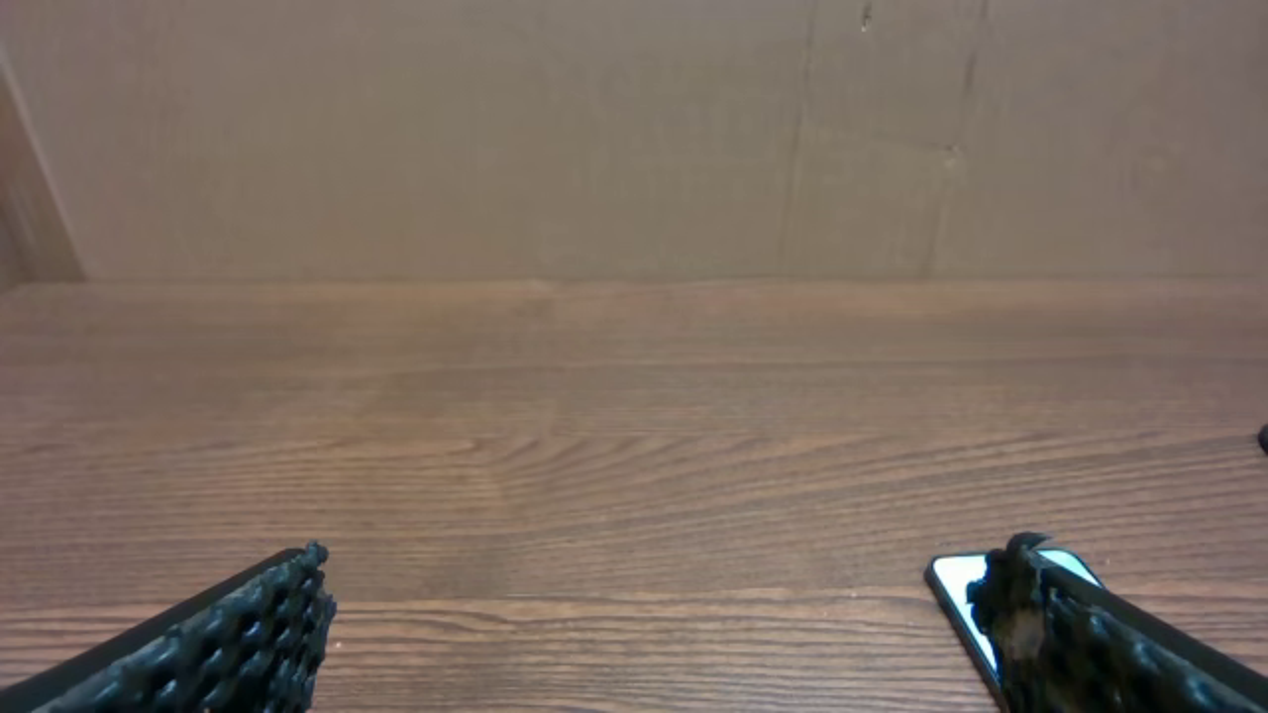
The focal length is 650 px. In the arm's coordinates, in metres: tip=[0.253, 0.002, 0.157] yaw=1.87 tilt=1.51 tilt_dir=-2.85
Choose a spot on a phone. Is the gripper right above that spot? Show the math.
Phone: at (953, 571)
Going straight down, the gripper lands: below the image
Error right in the image ≈ 0.156 m
Error up in the image ≈ 0.147 m
Image right, in the arm's axes = (cos(yaw), sin(yaw)) = (cos(1.87), sin(1.87)) = (-0.295, 0.956)
Image up, in the arm's axes = (-sin(yaw), cos(yaw)) = (-0.956, -0.295)
Move = error right × image right + error up × image up = 0.156 × (-0.295, 0.956) + 0.147 × (-0.956, -0.295) = (-0.187, 0.106) m
New position = tip + move = (0.253, 0.002) + (-0.187, 0.106) = (0.066, 0.108) m
Distance to move = √((-0.187)² + 0.106²) = 0.215 m
Lined up (within 0.02 m)? 0.215 ≥ 0.02, so no
